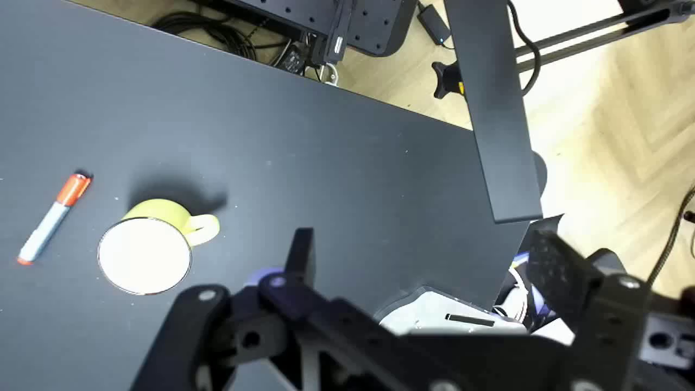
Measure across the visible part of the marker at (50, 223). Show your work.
Physical span ~ 14.0 cm
Edge pixels: (23, 264), (85, 171)
Apparent span = sqrt((85 - 23)**2 + (264 - 171)**2) = 112 px
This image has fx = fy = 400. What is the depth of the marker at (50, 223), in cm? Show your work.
Distance = focal length * physical span / apparent span = 400 * 14.0 / 112 = 50.0 cm
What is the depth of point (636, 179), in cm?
170.0
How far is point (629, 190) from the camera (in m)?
1.710
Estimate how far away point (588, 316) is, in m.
0.093
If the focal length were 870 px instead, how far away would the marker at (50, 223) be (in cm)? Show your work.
Distance = focal length * physical span / apparent span = 870 * 14.0 / 112 = 108.8 cm
